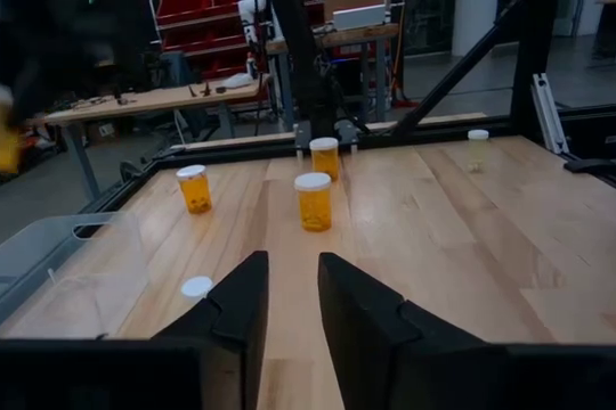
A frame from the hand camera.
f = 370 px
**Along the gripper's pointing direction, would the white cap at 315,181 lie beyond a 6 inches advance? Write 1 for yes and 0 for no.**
1

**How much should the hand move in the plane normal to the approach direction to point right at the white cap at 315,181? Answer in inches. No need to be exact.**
Right by 2 inches, down by 3 inches

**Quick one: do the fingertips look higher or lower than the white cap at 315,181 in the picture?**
Lower

